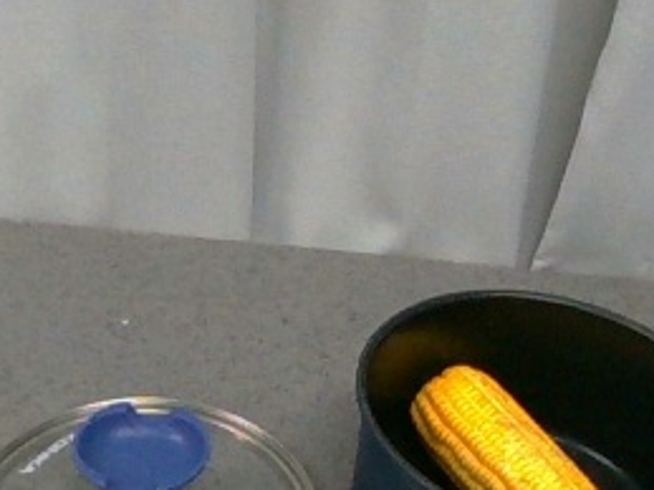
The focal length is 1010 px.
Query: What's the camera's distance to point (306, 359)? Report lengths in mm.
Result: Approximately 604 mm
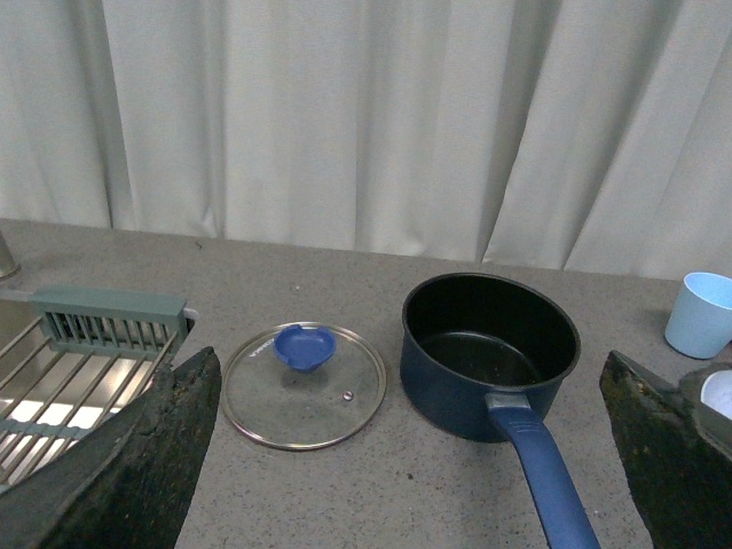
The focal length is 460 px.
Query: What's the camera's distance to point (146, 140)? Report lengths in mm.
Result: Approximately 637 mm
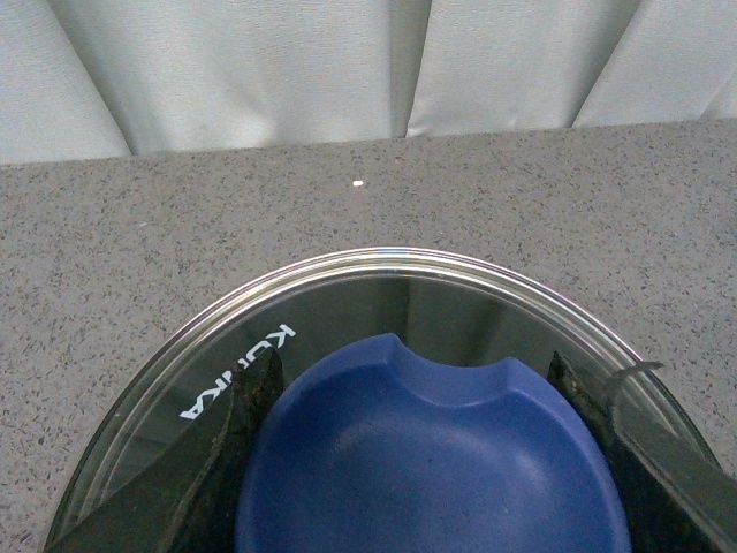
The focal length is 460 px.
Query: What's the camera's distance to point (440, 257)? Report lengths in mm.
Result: Approximately 149 mm
